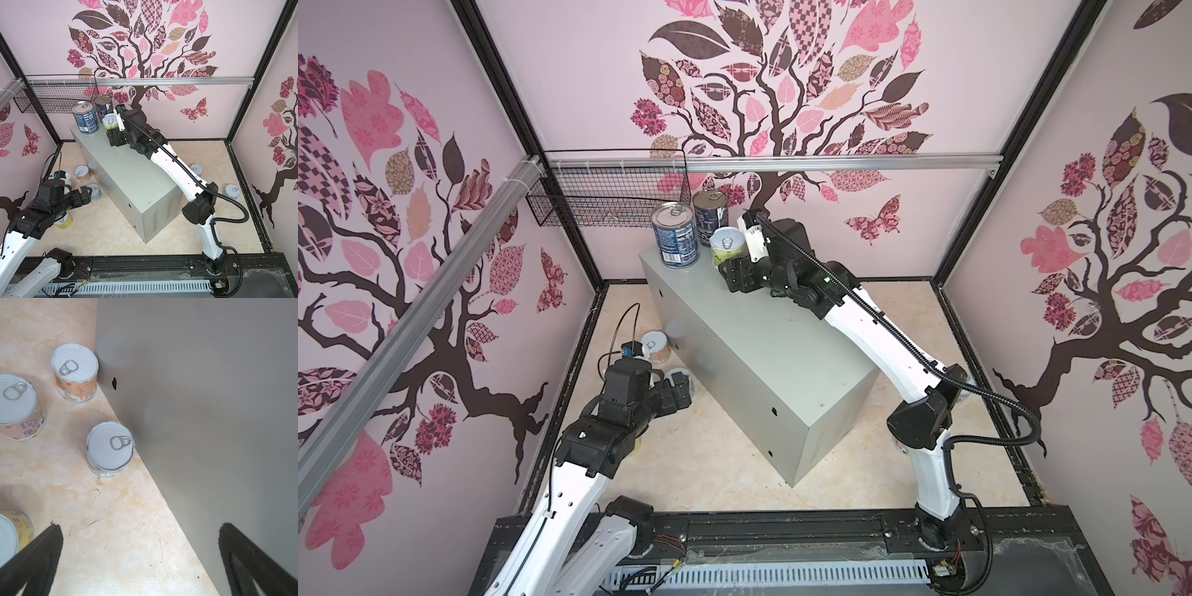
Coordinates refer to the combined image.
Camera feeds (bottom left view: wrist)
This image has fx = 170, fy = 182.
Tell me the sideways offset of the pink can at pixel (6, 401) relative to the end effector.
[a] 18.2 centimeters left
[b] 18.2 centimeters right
[a] 18.2 centimeters left

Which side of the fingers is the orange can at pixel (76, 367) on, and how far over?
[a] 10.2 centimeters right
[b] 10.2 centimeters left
[b] 10.2 centimeters left

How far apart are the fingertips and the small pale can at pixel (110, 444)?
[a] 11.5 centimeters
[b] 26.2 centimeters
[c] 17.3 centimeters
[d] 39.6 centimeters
[c] 17.3 centimeters

